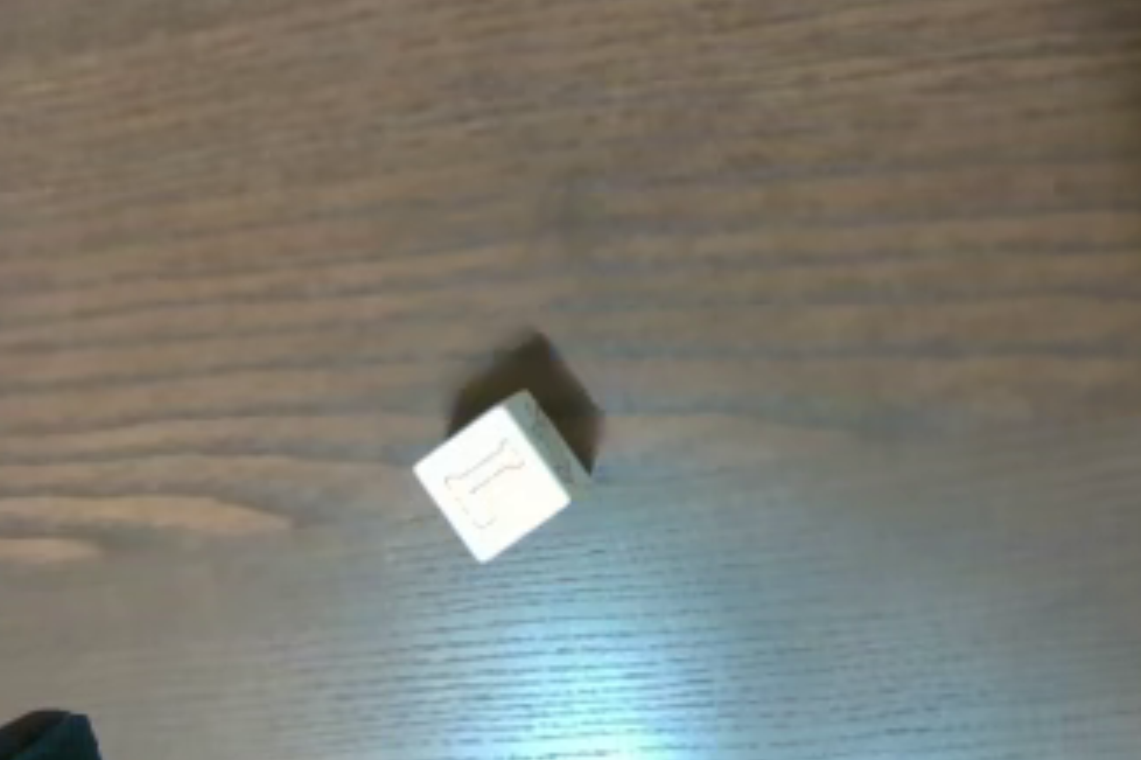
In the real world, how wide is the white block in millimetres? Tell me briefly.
Somewhere near 34 millimetres.
